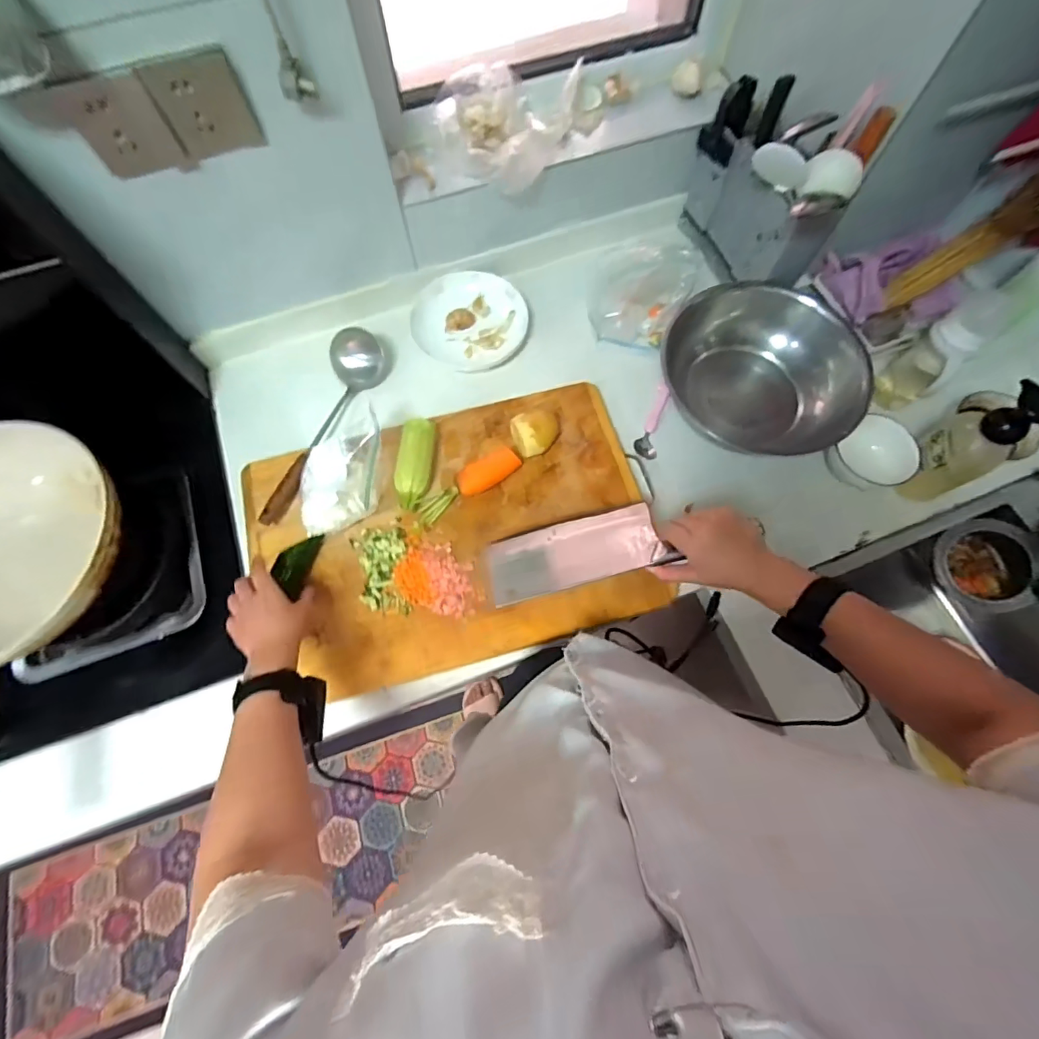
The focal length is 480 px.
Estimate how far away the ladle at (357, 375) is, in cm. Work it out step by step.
Edge pixels: (360, 326), (277, 523)
True span ≈ 31.8 cm
Span in the image = √((360 - 277)² + (523 - 326)²) = 214 px
Distance from the camera = focal length × true span / span in the image = 480 × 31.8 / 214 = 71.3 cm
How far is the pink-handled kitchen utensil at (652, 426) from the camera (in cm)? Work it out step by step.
Edge pixels: (662, 383), (645, 460)
True span ≈ 12.3 cm
Span in the image = √((662 - 645)² + (460 - 383)²) = 79 px
Distance from the camera = focal length × true span / span in the image = 480 × 12.3 / 79 = 74.7 cm
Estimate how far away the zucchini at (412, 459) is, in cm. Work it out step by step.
Edge pixels: (424, 418), (406, 510)
True span ≈ 13.4 cm
Span in the image = √((424 - 406)² + (510 - 418)²) = 94 px
Distance from the camera = focal length × true span / span in the image = 480 × 13.4 / 94 = 68.4 cm
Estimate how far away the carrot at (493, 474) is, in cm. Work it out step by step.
Edge pixels: (457, 488), (518, 455)
True span ≈ 9.7 cm
Span in the image = √((518 - 457)² + (488 - 455)²) = 69 px
Distance from the camera = focal length × true span / span in the image = 480 × 9.7 / 69 = 67.5 cm
